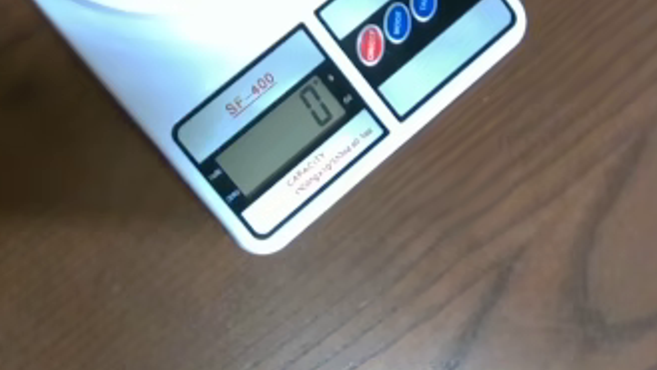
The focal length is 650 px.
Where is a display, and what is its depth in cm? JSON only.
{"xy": [308, 111], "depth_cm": 25.3}
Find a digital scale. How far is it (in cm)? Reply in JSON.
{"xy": [282, 61], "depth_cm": 25.1}
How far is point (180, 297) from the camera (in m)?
0.260
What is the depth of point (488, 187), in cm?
27.4
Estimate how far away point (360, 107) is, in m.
0.256
